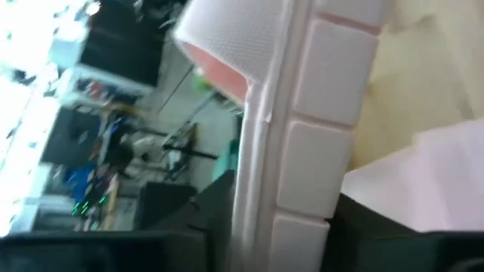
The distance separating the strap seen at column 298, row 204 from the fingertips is 1.7 inches.
